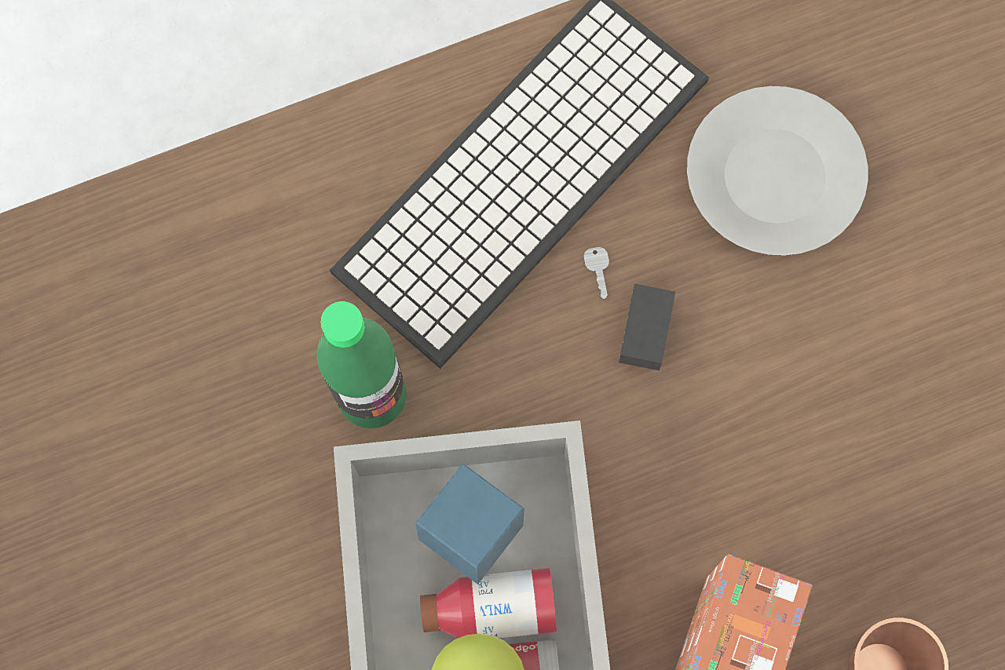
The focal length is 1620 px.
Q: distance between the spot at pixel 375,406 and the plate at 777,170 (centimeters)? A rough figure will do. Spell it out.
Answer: Forty-two centimetres
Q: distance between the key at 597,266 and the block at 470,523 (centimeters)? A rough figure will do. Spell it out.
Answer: Twenty-eight centimetres
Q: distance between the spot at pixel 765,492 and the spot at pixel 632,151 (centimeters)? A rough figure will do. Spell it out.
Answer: Thirty-two centimetres
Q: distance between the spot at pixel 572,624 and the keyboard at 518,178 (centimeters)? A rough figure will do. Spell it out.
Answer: Thirty-nine centimetres
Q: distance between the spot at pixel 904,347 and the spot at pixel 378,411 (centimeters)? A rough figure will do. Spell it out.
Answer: Forty-six centimetres
